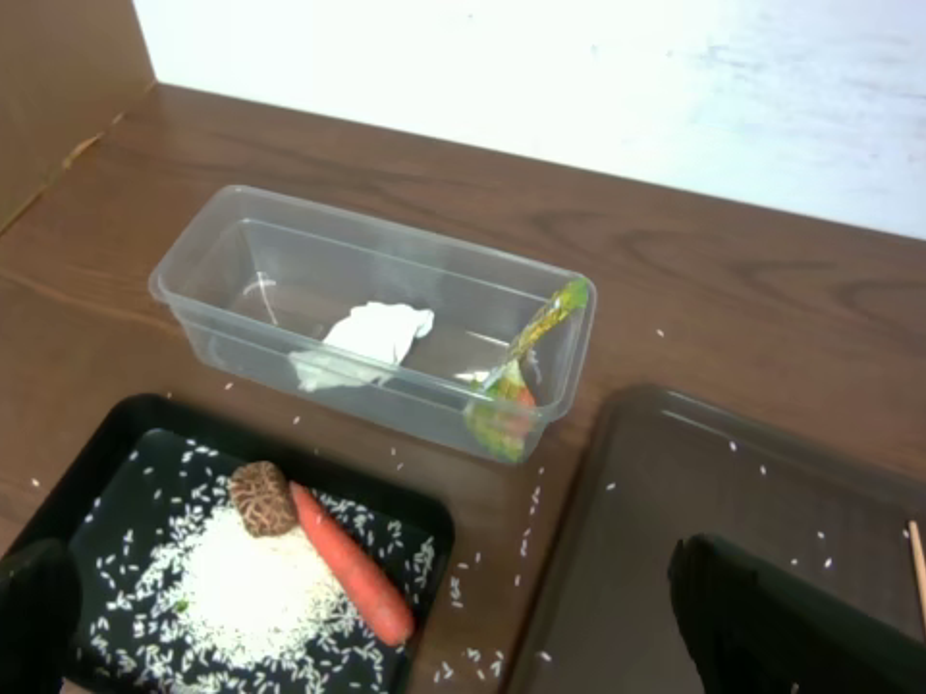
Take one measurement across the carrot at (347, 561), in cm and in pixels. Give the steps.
Real span ≈ 13.3 cm
Edges: (289, 484), (406, 640)
Apparent span = √((406 − 289)² + (640 − 484)²) = 195 px
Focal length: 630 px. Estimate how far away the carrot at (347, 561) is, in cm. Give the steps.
Distance from the camera = focal length × real span ÷ apparent span = 630 × 13.3 ÷ 195 = 43.0 cm
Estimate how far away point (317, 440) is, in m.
0.497
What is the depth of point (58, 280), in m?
0.604
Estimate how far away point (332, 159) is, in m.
0.707
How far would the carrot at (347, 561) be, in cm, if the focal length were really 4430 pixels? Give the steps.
Distance from the camera = focal length × real span ÷ apparent span = 4430 × 13.3 ÷ 195 = 302.1 cm
